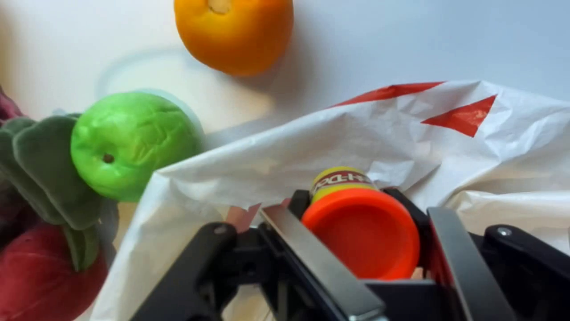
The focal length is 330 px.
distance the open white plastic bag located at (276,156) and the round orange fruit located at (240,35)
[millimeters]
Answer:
73 mm
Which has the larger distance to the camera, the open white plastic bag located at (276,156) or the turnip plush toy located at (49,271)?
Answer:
the turnip plush toy
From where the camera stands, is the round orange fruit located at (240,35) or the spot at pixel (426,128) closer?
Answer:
the round orange fruit located at (240,35)
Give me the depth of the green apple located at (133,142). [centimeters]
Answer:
20.2 cm
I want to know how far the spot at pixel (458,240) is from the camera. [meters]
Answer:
0.099 m
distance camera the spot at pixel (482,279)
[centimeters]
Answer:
8.2 cm
